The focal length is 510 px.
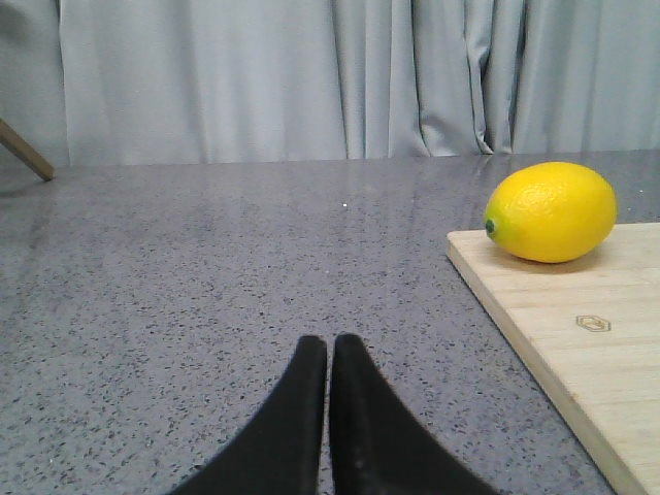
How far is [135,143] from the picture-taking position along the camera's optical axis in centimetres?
68.5

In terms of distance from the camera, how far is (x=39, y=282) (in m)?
0.372

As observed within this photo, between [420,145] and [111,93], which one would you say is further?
[420,145]

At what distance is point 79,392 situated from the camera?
25.6 cm

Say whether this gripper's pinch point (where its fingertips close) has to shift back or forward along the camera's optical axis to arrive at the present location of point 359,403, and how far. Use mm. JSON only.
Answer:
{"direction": "back", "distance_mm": 33}

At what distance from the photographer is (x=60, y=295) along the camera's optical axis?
1.153 ft

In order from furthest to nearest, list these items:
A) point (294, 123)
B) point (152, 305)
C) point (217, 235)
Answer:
point (294, 123)
point (217, 235)
point (152, 305)

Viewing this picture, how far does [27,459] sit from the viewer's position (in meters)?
0.216

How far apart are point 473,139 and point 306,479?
0.693 m

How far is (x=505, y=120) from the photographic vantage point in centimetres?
69.7

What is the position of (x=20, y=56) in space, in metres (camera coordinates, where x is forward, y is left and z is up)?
(0.633, 0.383, 0.210)

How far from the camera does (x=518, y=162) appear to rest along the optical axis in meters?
0.672

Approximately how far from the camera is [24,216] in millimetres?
510

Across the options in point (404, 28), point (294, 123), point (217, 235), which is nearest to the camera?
point (217, 235)

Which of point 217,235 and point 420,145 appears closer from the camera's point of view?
point 217,235

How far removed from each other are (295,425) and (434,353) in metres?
0.215

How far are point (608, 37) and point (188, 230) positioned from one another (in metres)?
0.618

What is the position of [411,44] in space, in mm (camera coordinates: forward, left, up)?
(660, -105, 235)

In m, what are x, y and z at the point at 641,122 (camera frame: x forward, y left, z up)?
(0.726, -0.440, 0.148)

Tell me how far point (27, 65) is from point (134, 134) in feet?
0.480

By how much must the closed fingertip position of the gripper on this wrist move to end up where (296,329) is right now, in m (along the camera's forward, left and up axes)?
(0.188, 0.020, -0.028)

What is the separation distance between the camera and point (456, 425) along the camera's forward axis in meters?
0.230

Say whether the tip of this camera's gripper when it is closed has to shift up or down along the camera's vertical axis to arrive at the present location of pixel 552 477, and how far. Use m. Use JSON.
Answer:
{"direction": "down", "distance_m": 0.066}

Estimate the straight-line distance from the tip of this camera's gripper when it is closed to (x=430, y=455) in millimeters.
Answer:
48

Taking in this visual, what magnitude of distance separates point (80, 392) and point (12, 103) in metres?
0.543

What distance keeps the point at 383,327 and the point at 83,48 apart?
1.795ft

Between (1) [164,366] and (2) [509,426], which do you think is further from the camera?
(1) [164,366]
